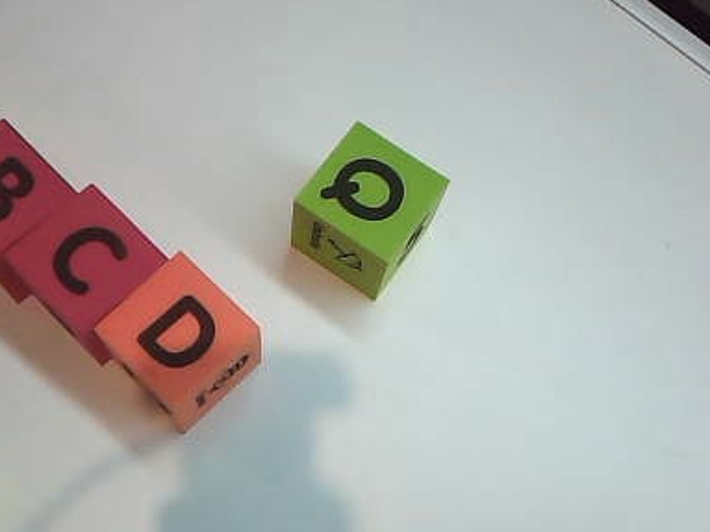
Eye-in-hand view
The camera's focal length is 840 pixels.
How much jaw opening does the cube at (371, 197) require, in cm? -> 5.4 centimeters
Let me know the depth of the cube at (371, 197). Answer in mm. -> 377 millimeters
